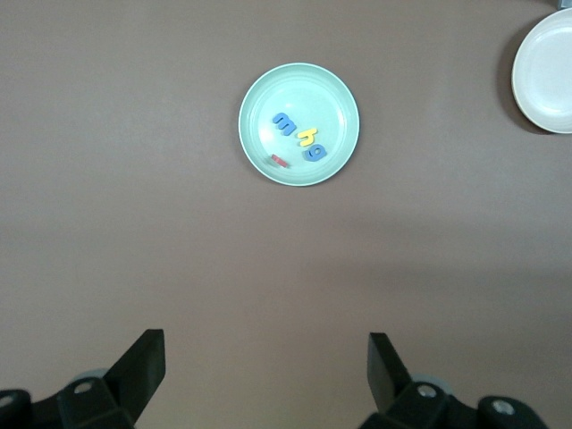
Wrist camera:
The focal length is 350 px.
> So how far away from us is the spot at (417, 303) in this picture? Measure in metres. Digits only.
0.644
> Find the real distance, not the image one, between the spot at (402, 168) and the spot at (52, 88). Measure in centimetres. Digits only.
61.8
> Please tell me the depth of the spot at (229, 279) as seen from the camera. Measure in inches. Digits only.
24.9
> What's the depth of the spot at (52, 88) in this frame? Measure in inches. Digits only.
23.0
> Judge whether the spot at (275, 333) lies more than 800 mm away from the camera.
no
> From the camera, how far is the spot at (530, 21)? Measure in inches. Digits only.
22.8
